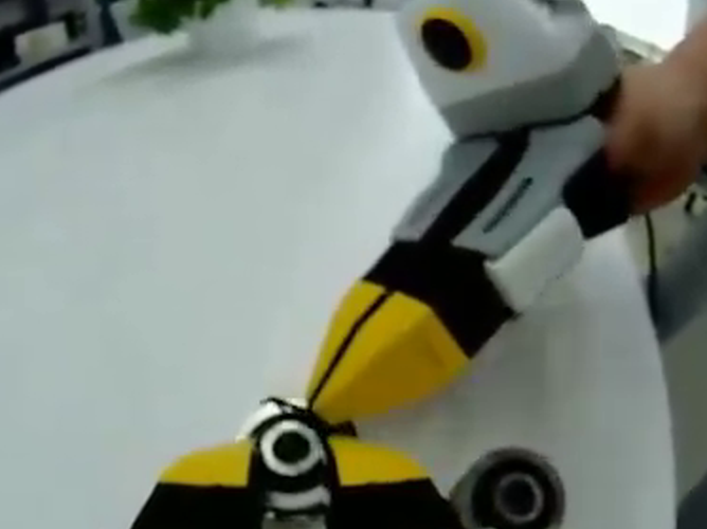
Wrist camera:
How much further from the camera does the surface at (116, 143) appear to be than the small metal wheel at pixel (287, 450)? Answer: 227 mm.
Give me the range from the camera to the surface at (361, 109). Answer: 422 mm.
Along the viewing direction, how far away is the surface at (249, 251)? Answer: 227 mm.
